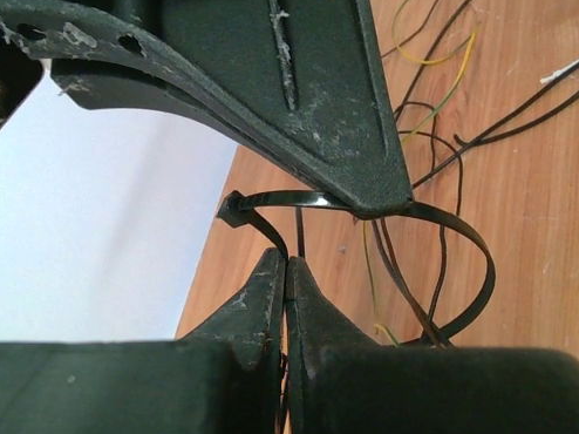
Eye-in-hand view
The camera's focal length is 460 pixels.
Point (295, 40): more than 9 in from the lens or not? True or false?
false
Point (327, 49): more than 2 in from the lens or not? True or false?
true
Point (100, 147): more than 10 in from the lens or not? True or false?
true
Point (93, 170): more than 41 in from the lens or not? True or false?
false
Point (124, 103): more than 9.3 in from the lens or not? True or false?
false
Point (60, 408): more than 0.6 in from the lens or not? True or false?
true
